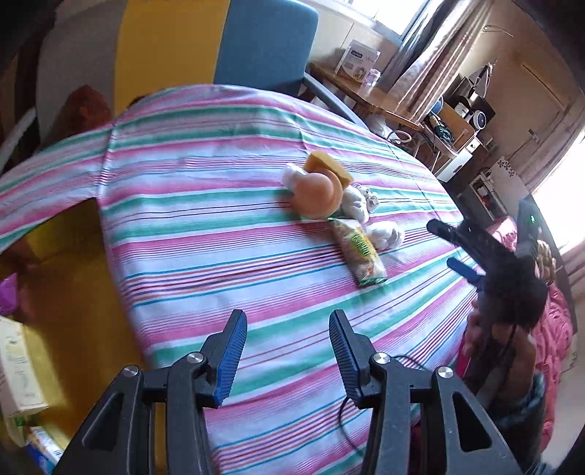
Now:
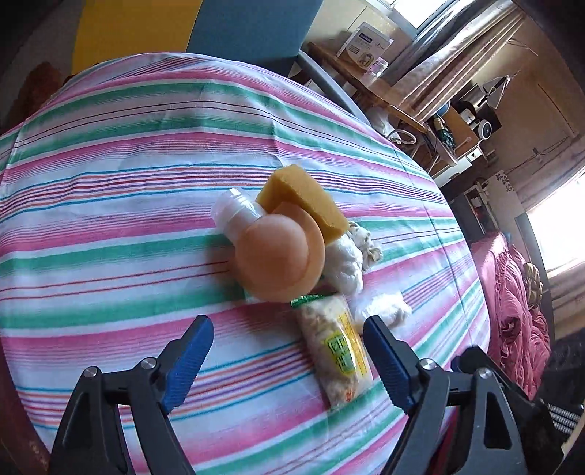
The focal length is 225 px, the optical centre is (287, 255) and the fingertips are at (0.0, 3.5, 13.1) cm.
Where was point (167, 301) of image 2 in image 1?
[258, 218]
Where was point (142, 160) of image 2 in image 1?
[226, 151]
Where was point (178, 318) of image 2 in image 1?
[265, 226]
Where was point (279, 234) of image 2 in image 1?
[318, 180]
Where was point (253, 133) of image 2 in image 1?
[289, 138]
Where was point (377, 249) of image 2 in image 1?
[375, 197]
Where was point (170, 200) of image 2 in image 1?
[250, 172]
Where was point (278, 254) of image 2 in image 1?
[318, 188]
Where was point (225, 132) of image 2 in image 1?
[273, 137]
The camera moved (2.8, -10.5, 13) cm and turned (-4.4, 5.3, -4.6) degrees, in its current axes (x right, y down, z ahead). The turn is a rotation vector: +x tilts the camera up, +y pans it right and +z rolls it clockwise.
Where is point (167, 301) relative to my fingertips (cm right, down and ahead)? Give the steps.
Match in image 1: (258, 218)
Lens distortion: large, but it mostly cancels out here
Corrected for the turn = (258, 218) rotated by (4.4, -5.3, 4.6) degrees = (240, 196)
Disparity in y = 196 − 301 = -105 px
Pixels from centre = 196 − 255 = -59 px
Depth = (focal length × move down − pixels from centre × move ahead) / disparity = (225 × (-10.5) − (-59) × 13) / (-105) = (-2362.5 − (-767)) / (-105) = -1595.5 / (-105) = 15.2 cm
Right of the camera ≈ -9.2 cm
Down from the camera ≈ 3.5 cm
Offset = (right, down, depth) − fingertips = (-9.2, 3.5, 15.2) − (0.0, 3.5, 13.1) = (-9.2, 0.0, 2.1) cm
Between the fingers? no
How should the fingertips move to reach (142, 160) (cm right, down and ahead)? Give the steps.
Match in image 1: (226, 151)
Lens distortion: too large to triangulate
Estimated depth ≈ 16.7 cm
Right of the camera ≈ -13.7 cm
Down from the camera ≈ -9.0 cm
Offset = (right, down, depth) − fingertips = (-13.7, -9.0, 16.7) − (0.0, 3.5, 13.1) = (-13.7, -12.5, 3.6) cm
Between the fingers? no
